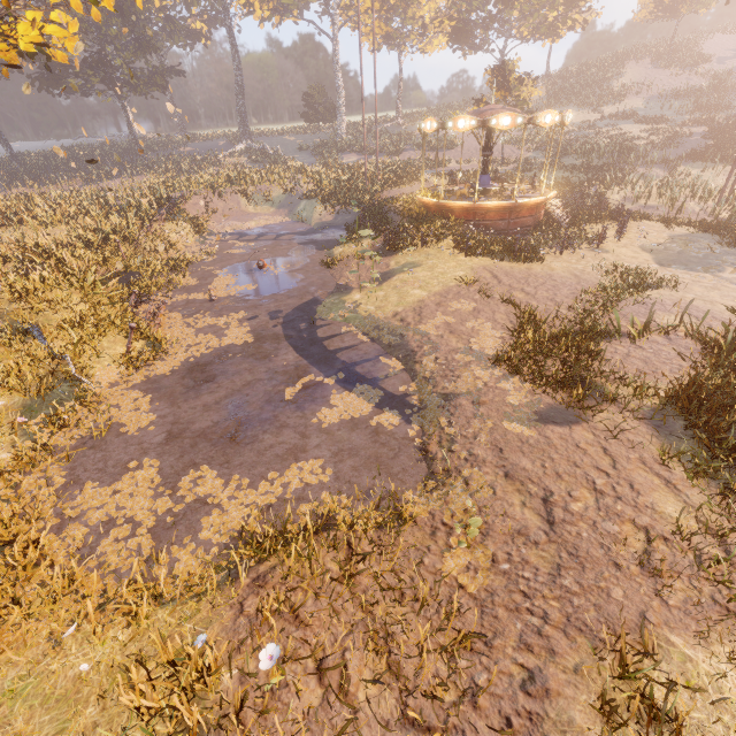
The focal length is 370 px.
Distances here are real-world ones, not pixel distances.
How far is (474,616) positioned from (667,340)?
28.4 feet

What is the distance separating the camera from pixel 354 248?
57.8 ft

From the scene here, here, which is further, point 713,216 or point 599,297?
point 713,216

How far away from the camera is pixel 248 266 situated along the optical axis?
1788 cm

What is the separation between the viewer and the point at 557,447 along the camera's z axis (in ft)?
21.2

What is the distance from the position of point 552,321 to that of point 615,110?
48.6 metres

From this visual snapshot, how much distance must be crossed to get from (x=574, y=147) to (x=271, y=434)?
3801cm

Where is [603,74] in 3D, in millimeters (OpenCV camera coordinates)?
(32293, -40346, 50531)

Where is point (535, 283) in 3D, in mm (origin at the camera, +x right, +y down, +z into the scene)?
(5904, -2982, 12984)

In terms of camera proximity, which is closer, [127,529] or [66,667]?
[66,667]

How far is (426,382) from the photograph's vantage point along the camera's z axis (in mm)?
8797

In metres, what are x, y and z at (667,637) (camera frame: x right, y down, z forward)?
(3.18, 2.86, 3.90)

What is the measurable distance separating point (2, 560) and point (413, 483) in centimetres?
656

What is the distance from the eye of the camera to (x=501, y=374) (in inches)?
330

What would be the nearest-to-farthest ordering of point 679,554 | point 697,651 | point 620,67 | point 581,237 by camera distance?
point 697,651
point 679,554
point 581,237
point 620,67

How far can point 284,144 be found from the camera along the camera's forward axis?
5241 cm

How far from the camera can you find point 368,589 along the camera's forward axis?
486cm

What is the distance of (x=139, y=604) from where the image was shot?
193 inches

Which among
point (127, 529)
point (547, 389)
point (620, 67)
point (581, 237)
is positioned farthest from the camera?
point (620, 67)

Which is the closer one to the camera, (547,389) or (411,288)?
(547,389)

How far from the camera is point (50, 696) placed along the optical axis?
4.02m

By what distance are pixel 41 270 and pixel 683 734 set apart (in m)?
19.3

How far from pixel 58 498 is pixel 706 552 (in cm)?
1024
